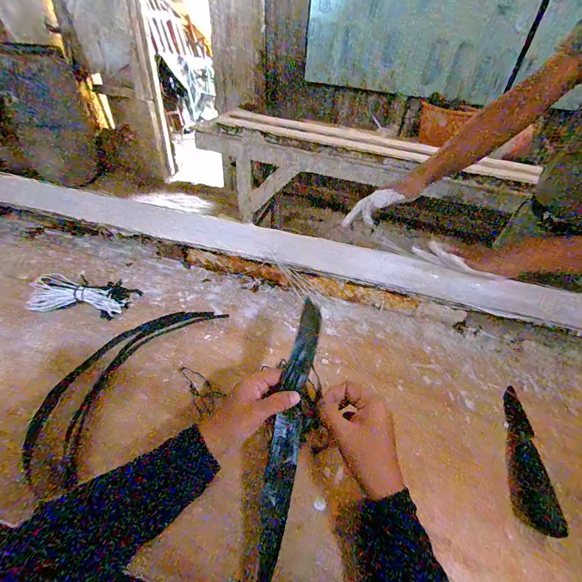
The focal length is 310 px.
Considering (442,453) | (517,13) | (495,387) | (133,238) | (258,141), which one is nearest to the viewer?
(442,453)

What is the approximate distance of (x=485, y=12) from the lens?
5.424 feet

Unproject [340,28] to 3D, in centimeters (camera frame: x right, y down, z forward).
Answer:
(30.7, -161.5, 186.8)

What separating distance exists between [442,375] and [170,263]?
558mm

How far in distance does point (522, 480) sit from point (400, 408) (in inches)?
6.29

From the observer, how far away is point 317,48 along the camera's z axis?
196.1 cm

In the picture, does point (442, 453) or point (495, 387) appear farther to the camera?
point (495, 387)

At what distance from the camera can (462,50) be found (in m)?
1.771

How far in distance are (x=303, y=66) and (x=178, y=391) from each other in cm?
232.3

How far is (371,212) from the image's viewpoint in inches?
25.36

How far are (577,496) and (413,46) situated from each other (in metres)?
2.302

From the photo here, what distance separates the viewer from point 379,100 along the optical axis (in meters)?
2.052

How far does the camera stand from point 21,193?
0.808 m

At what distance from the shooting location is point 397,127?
2.045 metres

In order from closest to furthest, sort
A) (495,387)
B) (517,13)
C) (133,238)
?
(495,387) < (133,238) < (517,13)

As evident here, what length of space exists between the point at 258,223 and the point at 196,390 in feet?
4.095

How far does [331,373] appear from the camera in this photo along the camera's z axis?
0.488m

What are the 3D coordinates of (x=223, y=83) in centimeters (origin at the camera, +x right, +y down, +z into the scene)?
(-44.1, -136.9, 203.3)

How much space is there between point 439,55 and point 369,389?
2.206m

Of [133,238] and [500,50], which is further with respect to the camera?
[500,50]

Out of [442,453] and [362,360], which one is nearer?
[442,453]

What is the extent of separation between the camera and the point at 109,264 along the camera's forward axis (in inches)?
23.92

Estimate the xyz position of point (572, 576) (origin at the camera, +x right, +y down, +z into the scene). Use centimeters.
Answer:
(27.7, 28.1, 30.3)
